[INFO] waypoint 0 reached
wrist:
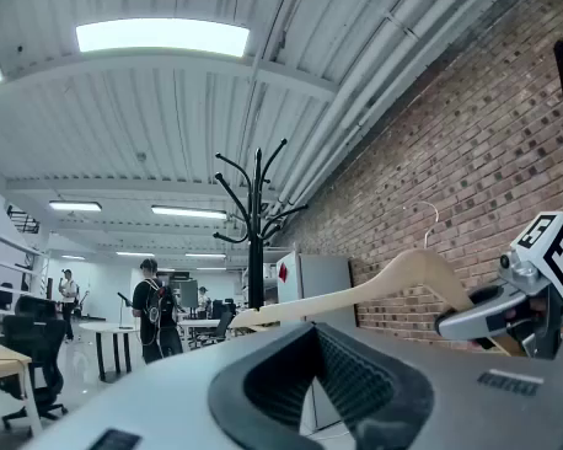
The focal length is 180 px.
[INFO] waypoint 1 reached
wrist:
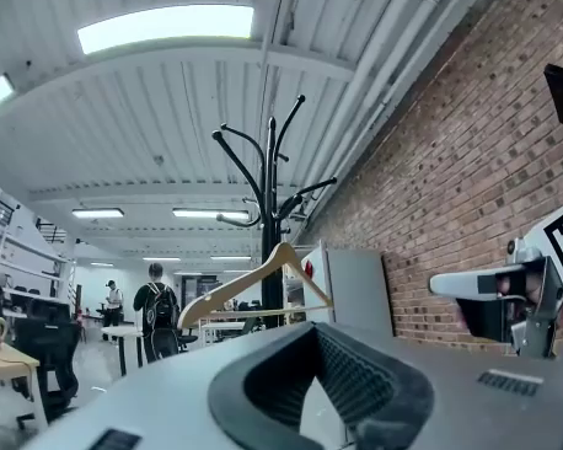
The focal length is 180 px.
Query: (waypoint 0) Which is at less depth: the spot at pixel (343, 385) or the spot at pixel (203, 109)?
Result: Looks like the spot at pixel (343, 385).
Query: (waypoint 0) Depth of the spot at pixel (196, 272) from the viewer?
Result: About 4.94 m.
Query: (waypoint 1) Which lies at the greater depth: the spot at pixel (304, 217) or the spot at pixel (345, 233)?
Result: The spot at pixel (304, 217) is farther.
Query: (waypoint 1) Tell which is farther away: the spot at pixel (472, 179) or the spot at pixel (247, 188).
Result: The spot at pixel (247, 188) sits farther back.
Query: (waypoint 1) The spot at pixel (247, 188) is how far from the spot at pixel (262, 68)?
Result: 1.86 m
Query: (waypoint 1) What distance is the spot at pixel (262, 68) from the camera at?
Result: I'd estimate 1.29 m.
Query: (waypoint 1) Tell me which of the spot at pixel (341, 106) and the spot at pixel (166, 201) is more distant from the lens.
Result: Looks like the spot at pixel (166, 201).
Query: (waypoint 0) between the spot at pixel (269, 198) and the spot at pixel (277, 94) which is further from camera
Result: The spot at pixel (269, 198) is farther.
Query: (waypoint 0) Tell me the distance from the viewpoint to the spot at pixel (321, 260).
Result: Its depth is about 1.55 m.
